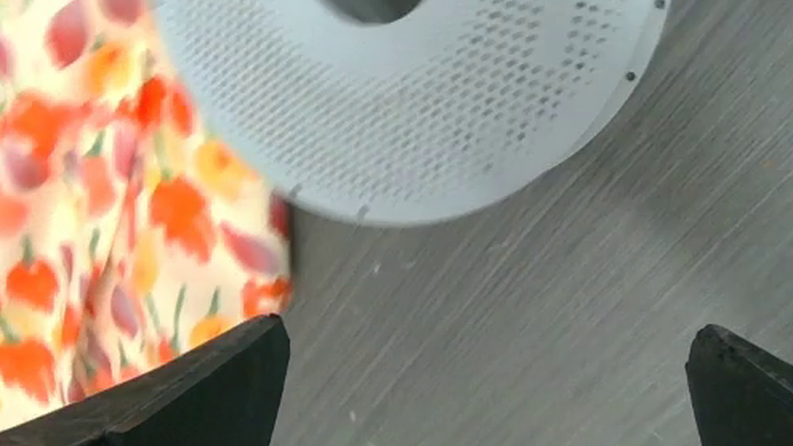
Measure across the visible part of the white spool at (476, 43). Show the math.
Physical size ≈ 19.4 cm
Edges: (165, 43), (656, 43)
Size in the image = 656 - 165 = 491 px
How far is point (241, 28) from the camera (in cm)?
26.1
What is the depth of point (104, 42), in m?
0.328
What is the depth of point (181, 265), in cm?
34.7
